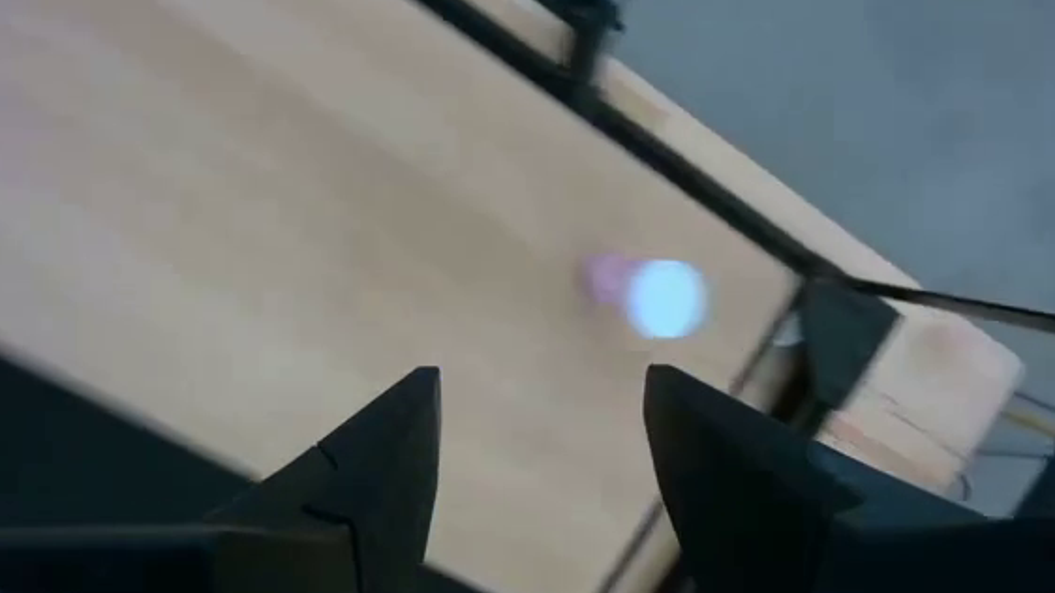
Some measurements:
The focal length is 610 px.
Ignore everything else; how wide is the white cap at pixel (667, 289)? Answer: 2.8 centimeters
